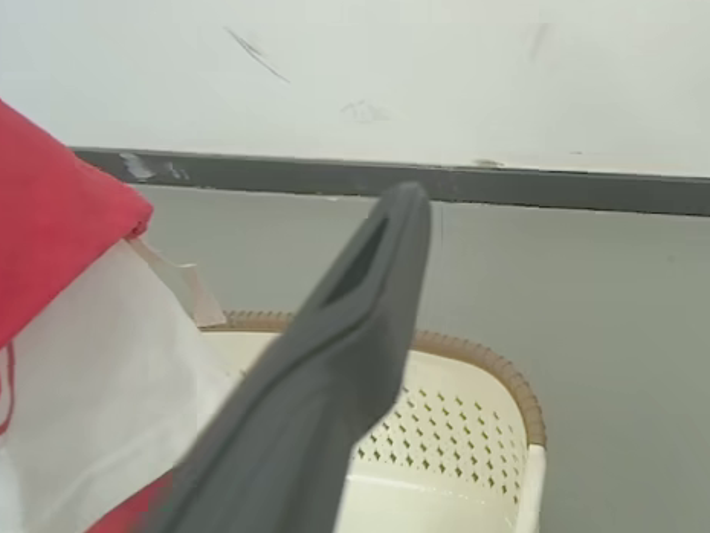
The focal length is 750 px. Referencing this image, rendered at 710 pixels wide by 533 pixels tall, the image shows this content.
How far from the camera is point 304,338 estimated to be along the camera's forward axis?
0.274ft

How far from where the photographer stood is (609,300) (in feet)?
1.939

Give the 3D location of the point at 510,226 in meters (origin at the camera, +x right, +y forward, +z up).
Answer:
(0.138, 0.674, 0.036)

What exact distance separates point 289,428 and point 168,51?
0.664 m

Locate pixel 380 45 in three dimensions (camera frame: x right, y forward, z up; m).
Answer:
(0.019, 0.590, 0.174)

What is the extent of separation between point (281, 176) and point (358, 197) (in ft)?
0.262

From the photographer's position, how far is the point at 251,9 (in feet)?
2.015

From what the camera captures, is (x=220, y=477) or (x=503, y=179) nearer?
(x=220, y=477)

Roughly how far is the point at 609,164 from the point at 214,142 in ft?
1.261

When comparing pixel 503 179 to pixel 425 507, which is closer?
pixel 425 507

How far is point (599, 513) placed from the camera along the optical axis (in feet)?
1.613

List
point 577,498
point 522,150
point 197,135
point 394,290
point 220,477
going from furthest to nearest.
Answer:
point 197,135 → point 522,150 → point 577,498 → point 394,290 → point 220,477

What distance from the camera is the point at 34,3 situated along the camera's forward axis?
70.3cm

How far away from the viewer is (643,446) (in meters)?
0.510

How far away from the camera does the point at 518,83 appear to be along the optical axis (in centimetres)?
56.7

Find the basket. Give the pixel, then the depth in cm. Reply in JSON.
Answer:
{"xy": [463, 426], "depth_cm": 47.3}

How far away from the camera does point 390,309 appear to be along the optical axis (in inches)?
3.56

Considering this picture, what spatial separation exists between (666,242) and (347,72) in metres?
0.304
